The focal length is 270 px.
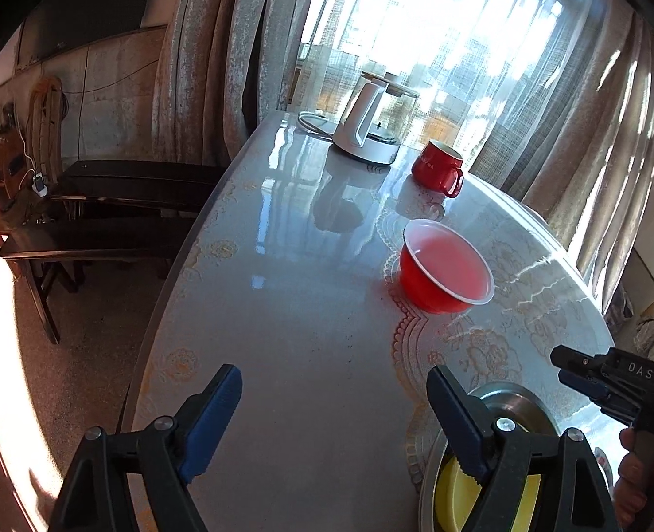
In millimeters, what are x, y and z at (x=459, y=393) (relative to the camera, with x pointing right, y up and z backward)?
(48, -45, -82)

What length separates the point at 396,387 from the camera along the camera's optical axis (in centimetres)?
20.0

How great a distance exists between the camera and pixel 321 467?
144 mm

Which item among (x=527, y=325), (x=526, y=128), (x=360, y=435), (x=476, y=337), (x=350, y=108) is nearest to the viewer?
(x=360, y=435)

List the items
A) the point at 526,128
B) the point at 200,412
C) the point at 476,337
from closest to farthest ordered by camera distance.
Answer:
the point at 200,412 < the point at 476,337 < the point at 526,128

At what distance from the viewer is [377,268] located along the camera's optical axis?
0.289m

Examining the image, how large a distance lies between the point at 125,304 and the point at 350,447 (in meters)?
1.105

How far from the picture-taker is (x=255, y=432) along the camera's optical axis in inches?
5.90

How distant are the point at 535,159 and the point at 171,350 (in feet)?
4.175

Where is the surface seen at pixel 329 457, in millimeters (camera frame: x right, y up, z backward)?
(1, -128, -150)

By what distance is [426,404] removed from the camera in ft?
0.638

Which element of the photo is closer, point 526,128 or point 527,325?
point 527,325

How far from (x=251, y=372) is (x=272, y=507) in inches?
3.86

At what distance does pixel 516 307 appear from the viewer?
32.8 cm

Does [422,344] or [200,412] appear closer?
[200,412]

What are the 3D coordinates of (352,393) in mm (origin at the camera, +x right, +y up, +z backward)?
(19, -95, -188)

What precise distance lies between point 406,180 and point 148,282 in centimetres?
105.8

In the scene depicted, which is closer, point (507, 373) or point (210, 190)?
point (507, 373)

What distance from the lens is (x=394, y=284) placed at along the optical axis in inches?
11.07

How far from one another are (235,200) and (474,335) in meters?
0.317

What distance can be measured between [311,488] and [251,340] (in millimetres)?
117

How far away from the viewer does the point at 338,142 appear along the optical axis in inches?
18.64

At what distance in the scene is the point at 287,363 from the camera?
0.191m
